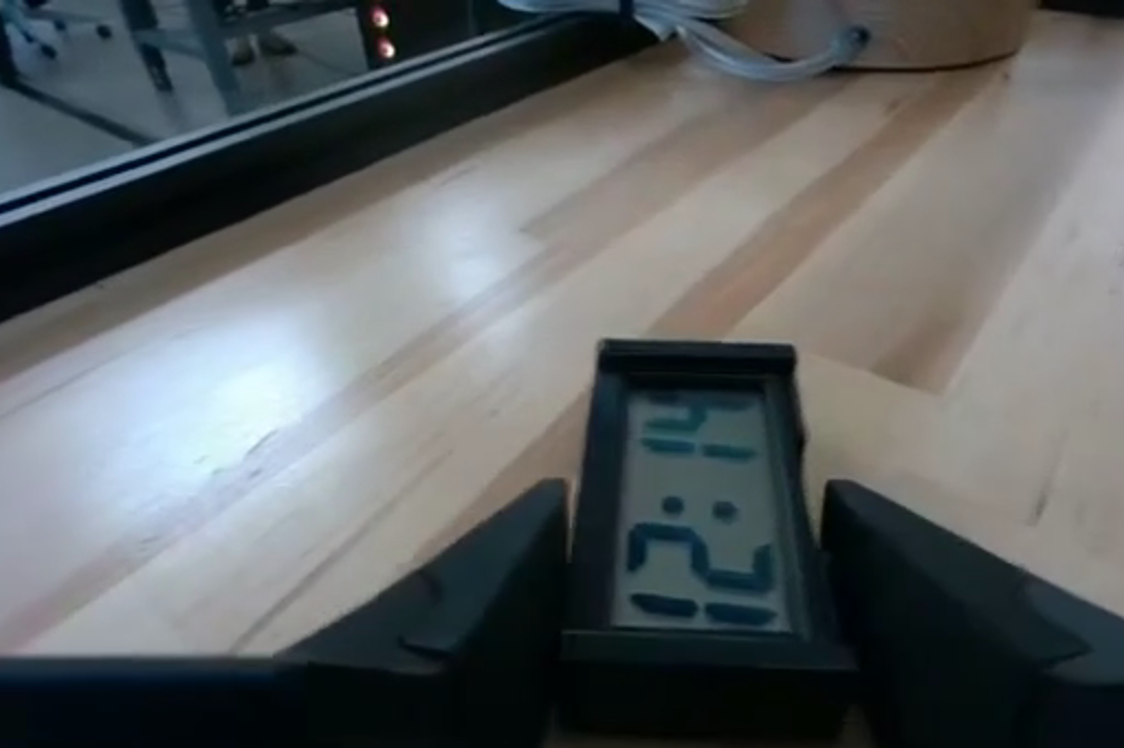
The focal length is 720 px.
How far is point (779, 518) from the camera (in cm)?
9.9
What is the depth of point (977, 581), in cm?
7.3
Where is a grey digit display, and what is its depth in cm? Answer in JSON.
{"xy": [700, 570], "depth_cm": 9.2}
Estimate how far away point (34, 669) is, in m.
0.035
